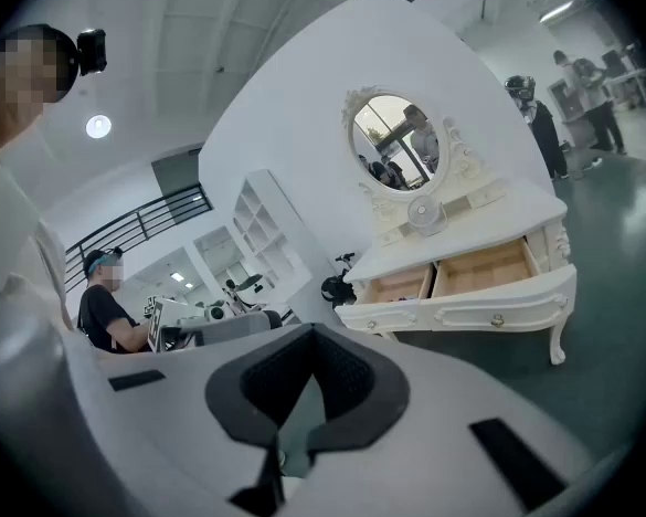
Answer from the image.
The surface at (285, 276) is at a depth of 6.8 feet.
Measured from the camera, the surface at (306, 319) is 4.5 feet away.
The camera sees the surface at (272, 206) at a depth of 4.8 feet.
